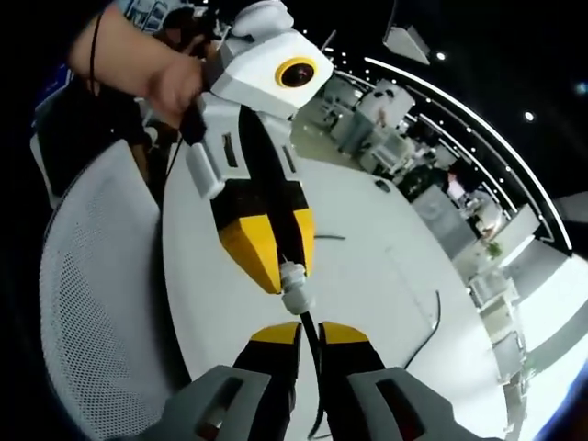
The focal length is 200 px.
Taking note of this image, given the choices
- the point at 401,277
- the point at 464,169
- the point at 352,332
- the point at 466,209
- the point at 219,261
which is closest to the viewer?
the point at 352,332

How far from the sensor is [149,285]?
215 mm

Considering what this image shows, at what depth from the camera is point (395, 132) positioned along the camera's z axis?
244.7 centimetres

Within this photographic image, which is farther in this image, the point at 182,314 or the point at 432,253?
the point at 432,253

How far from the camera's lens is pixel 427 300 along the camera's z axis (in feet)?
1.646

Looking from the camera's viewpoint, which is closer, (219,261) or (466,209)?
(219,261)

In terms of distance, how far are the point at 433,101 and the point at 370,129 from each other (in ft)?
6.895

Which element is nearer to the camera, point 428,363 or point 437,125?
point 428,363

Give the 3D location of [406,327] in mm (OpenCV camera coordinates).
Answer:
(256, 244, 387)

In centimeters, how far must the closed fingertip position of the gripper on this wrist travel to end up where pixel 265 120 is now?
14.9

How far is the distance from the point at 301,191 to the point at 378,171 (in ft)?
10.650

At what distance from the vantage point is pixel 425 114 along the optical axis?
3662 mm

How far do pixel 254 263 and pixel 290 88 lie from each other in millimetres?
113

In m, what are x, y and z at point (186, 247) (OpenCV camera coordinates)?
(-0.193, 0.031, 0.279)

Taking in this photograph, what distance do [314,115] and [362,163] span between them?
7.434 feet

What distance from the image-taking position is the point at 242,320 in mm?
252

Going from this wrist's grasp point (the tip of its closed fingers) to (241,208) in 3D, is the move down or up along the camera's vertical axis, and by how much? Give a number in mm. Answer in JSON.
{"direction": "up", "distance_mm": 73}

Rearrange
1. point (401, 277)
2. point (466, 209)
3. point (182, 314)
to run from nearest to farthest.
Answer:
point (182, 314) < point (401, 277) < point (466, 209)

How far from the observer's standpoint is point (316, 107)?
14.469 ft

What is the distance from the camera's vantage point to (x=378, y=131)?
3022 millimetres

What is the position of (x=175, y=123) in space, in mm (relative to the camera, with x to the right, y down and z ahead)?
(-91, -76, 103)

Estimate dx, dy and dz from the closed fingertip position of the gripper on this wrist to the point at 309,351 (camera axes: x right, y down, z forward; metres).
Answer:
(0.006, 0.131, 0.137)

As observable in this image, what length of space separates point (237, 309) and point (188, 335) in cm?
8.7

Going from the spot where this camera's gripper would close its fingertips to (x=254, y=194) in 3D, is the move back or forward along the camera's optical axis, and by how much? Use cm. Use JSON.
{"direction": "back", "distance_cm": 2.0}

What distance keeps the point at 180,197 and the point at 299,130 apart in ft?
11.071

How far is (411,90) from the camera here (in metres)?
3.375

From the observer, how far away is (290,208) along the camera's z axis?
12.7 centimetres
